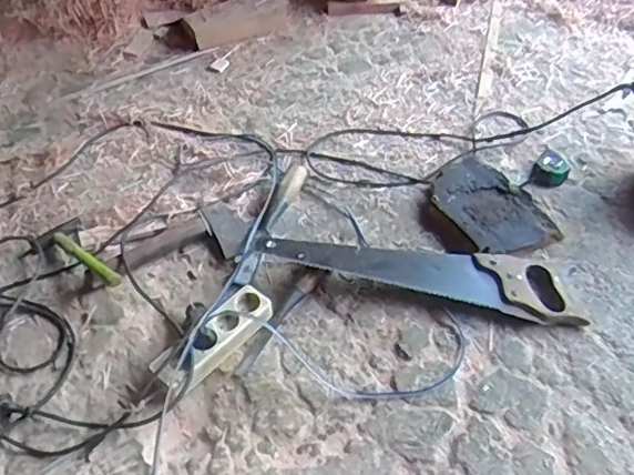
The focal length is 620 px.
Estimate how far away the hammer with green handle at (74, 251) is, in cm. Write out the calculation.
Edge pixels: (65, 222), (113, 286)
True size: about 12.9 cm
Apparent size = sqrt((113 - 65)^2 + (286 - 222)^2) = 80 px
Depth = focal length * true size / apparent size = 620 * 12.9 / 80 = 100.0 cm
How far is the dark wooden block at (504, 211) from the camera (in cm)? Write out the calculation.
Edge pixels: (448, 165), (533, 250)
True size: about 21.8 cm
Apparent size = sqrt((533 - 448)^2 + (250 - 165)^2) = 120 px
Depth = focal length * true size / apparent size = 620 * 21.8 / 120 = 112.6 cm
